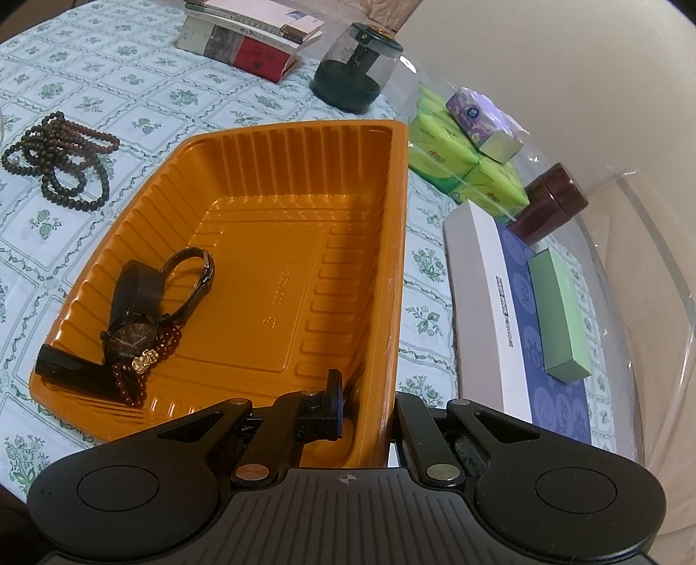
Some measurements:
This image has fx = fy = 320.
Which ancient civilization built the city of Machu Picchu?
The Inca
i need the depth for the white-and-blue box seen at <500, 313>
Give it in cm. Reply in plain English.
Estimated at 33.6 centimetres.
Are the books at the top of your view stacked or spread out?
The books are stacked on top of one another.
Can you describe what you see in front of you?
An orange plastic tray holding a watch and a beaded bracelet sits on a floral tablecloth, with books, a jar, tissue packs, boxes and more beads around it.
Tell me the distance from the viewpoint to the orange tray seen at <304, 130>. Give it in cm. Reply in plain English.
23.7 centimetres or so.
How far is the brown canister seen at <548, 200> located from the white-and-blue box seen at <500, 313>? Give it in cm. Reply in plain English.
Looks like 34.9 centimetres.
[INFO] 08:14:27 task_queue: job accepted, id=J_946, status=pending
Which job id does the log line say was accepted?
J_946
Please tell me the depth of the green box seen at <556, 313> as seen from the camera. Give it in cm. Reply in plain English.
I'd say 36.8 centimetres.
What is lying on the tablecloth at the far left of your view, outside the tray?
Dark beaded strands
